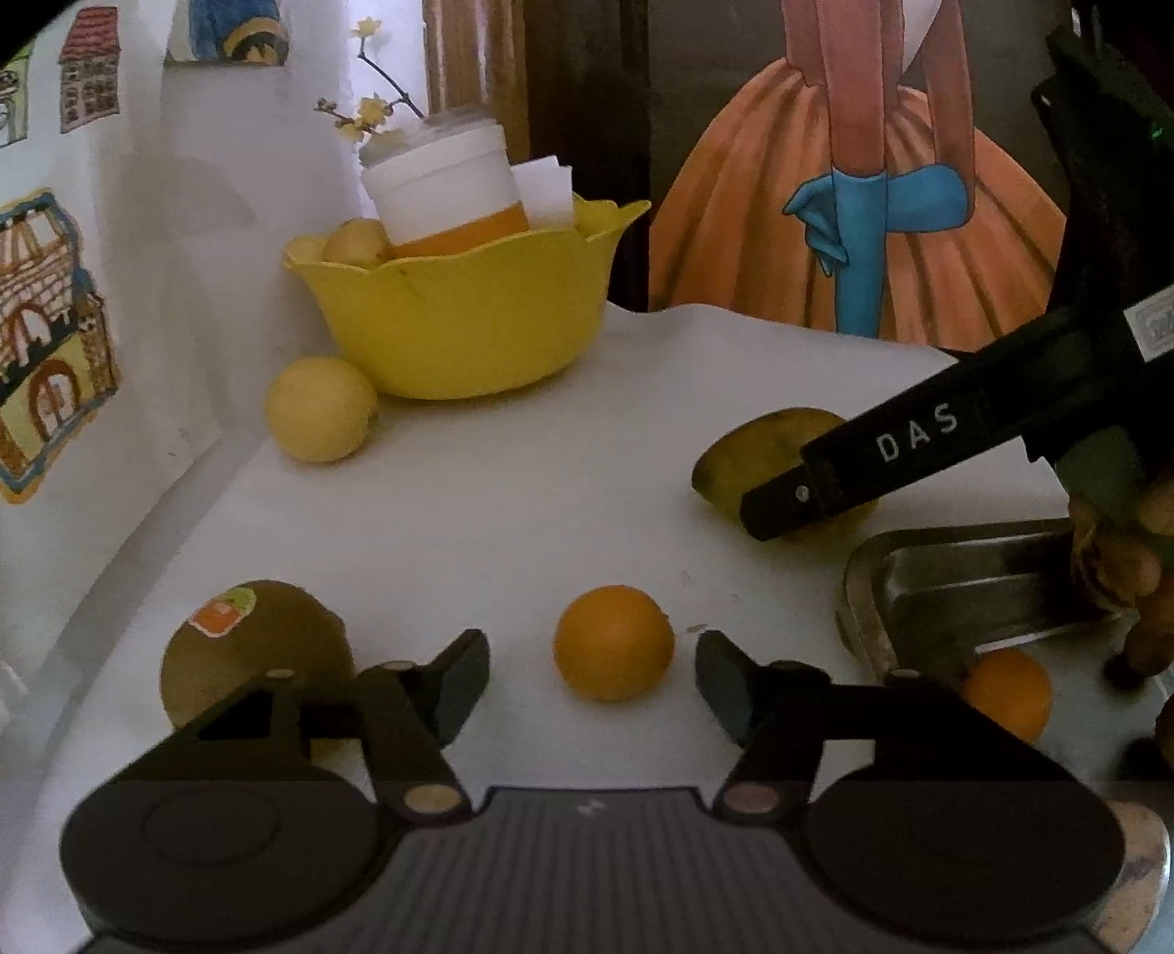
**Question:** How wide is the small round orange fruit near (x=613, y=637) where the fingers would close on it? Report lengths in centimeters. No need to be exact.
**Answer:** Approximately 3 cm

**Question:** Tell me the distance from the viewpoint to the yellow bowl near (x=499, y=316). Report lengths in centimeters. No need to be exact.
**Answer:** Approximately 25 cm

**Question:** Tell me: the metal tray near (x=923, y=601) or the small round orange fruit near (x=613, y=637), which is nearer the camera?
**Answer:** The small round orange fruit

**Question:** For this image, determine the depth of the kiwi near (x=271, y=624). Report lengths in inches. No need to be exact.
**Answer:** Approximately 5 in

